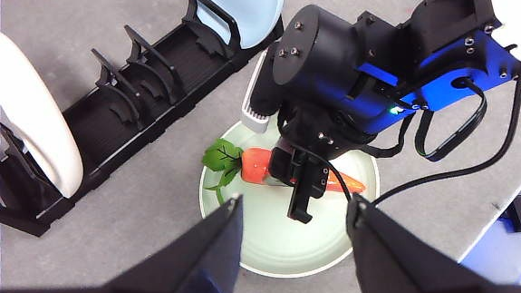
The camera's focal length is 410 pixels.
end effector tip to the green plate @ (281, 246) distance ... 0.329 meters.
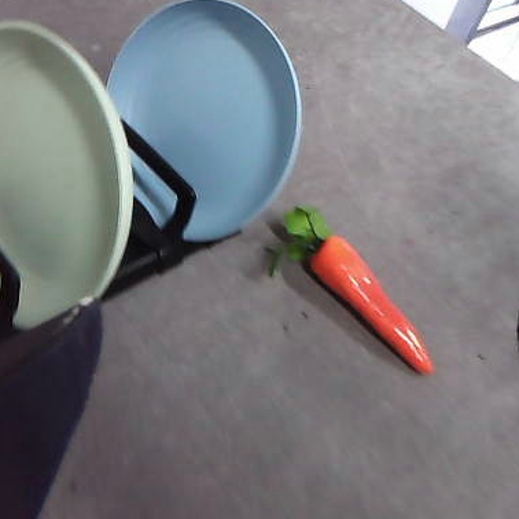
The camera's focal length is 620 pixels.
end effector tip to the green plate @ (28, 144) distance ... 0.373 meters.
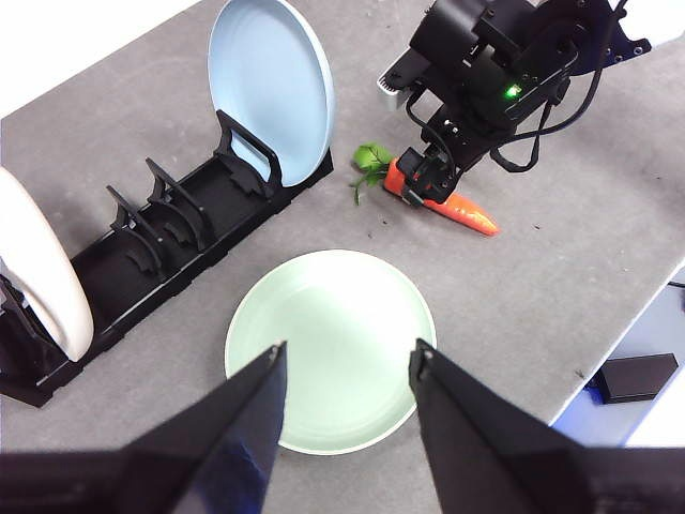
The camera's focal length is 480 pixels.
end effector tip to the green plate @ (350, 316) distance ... 0.362 meters.
